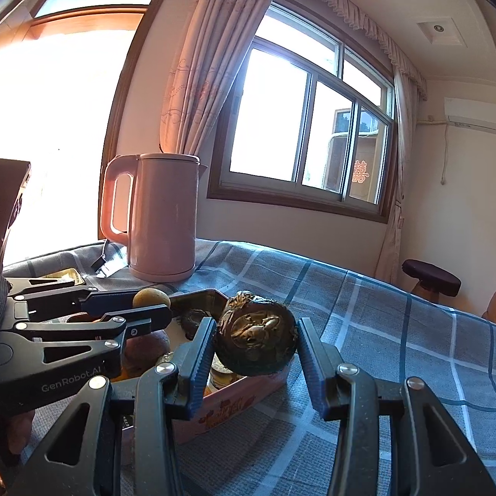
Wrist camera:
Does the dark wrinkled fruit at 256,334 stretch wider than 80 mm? No
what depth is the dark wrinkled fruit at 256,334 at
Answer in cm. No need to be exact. The depth is 10 cm.
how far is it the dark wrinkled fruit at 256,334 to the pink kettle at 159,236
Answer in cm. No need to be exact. Estimated: 34 cm.
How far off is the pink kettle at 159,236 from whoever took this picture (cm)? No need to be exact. It's about 39 cm away.
